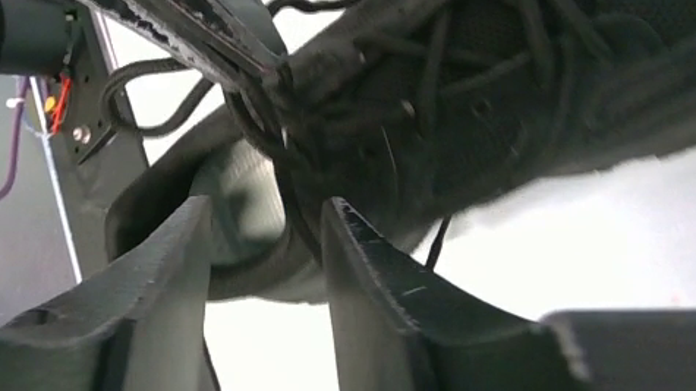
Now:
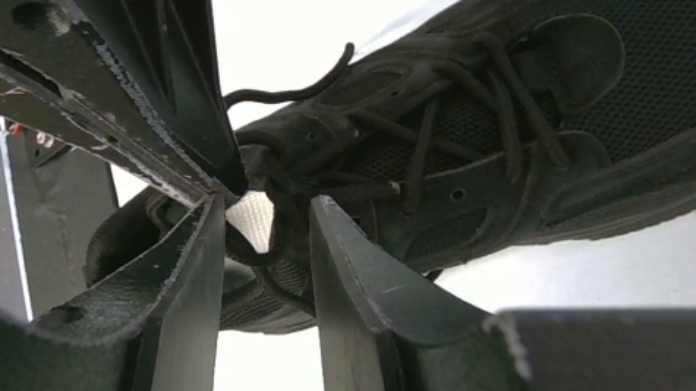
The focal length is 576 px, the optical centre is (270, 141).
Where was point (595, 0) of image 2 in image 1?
out of view
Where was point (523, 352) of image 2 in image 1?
on the gripper
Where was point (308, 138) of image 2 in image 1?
[311, 71]
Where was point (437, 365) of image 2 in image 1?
on the gripper
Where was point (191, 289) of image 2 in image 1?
on the gripper
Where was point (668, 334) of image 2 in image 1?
on the gripper
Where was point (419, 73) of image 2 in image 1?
out of view
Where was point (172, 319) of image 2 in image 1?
on the gripper
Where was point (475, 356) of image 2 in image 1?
on the gripper
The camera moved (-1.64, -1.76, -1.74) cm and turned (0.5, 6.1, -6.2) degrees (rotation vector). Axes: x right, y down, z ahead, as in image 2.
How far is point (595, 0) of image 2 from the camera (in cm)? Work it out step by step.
In image 1: out of view, so can't triangulate
Depth by eye: about 17.0 cm
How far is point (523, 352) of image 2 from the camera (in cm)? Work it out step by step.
In image 1: it moves with the camera, so can't triangulate
Depth by eye: about 3.3 cm
